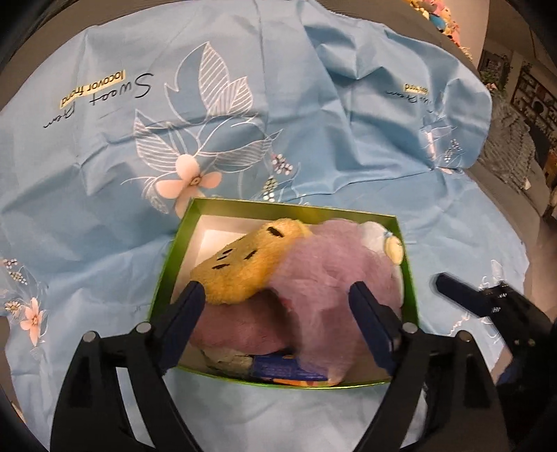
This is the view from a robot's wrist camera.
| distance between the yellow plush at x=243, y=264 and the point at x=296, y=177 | 234 mm. |
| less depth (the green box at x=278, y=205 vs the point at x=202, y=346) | The point at x=202, y=346. |
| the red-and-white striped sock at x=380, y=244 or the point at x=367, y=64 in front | Not found. |
